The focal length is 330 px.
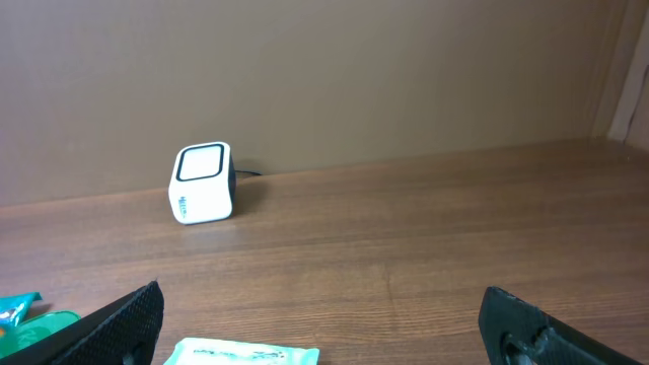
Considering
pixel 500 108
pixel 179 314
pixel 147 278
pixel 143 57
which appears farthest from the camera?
pixel 500 108

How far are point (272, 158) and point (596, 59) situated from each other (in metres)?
0.594

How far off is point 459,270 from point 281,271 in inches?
7.80

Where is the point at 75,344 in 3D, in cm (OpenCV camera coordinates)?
(-4.7, 3.1, 6.2)

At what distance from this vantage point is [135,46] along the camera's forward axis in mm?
531

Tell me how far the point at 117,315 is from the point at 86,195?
0.714 m

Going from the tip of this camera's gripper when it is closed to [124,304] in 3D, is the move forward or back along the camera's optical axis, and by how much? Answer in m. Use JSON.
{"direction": "back", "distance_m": 0.017}

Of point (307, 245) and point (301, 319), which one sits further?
point (307, 245)

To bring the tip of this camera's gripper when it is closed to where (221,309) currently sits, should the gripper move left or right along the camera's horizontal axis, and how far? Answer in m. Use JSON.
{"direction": "left", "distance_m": 0.104}

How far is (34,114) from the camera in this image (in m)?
0.576

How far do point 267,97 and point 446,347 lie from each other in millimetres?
461

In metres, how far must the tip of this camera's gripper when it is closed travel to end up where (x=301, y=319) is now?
0.243

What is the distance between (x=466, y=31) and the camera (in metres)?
0.535

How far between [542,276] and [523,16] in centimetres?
42.5

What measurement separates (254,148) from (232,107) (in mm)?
83

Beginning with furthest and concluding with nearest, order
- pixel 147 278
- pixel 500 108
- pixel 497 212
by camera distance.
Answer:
1. pixel 500 108
2. pixel 497 212
3. pixel 147 278

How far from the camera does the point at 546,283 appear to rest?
322 millimetres

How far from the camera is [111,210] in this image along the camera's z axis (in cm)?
58.2

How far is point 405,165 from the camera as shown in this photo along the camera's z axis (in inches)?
23.73

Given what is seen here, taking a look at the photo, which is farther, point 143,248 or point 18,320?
point 143,248

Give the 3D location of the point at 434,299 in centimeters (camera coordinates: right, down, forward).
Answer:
(11.1, 11.6, 32.1)

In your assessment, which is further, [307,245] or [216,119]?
[216,119]

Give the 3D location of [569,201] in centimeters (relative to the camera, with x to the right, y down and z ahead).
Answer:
(33.6, 2.7, 44.1)

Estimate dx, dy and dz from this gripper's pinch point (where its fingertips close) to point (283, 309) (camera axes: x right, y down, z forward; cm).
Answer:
(-3.8, 9.5, 23.6)

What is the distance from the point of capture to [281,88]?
0.569 metres

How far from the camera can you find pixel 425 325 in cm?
29.5

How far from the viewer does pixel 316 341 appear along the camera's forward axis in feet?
0.963
